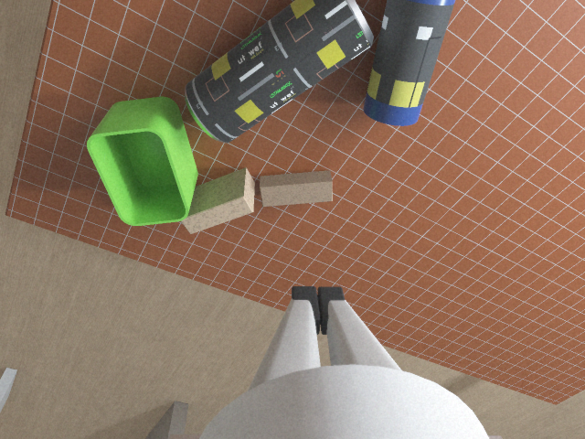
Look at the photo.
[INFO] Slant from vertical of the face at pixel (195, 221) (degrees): 90
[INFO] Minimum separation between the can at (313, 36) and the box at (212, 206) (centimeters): 4.4
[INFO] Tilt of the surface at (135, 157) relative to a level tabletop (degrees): 1
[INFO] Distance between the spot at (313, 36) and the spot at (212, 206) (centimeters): 16.1
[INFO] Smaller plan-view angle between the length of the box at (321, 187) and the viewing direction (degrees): 89
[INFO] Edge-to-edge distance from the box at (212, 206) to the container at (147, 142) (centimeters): 0.5
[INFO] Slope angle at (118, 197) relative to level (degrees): 89
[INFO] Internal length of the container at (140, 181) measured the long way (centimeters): 8.1
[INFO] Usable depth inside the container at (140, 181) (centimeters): 5.4
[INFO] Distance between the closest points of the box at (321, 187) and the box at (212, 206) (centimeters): 0.6
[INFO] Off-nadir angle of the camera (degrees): 39
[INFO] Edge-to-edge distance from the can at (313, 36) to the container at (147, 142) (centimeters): 2.3
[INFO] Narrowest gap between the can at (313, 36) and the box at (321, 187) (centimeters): 5.7
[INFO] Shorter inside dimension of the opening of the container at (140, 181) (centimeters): 5.3
